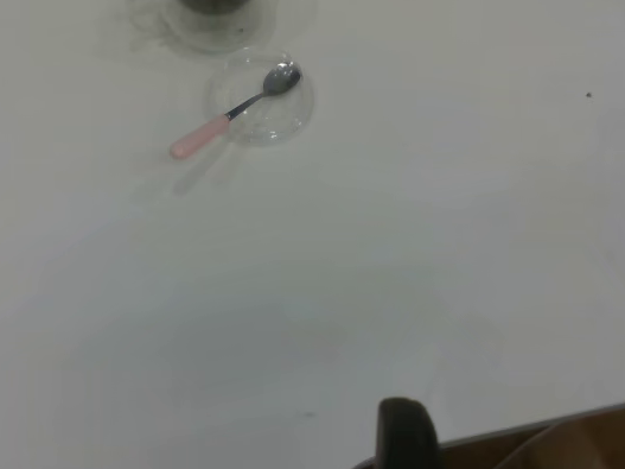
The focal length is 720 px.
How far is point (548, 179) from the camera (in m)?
0.553
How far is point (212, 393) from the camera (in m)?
0.489
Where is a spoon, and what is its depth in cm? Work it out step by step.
Position in the image: (285, 76)
Edge pixels: (175, 158), (297, 67)
Apparent span = √((297 − 175)² + (158 − 67)²) = 152 px
Physical span ≈ 12.9 cm
Distance from the camera = focal length × physical span / apparent span = 720 × 12.9 / 152 = 61.1 cm
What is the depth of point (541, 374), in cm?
49.0
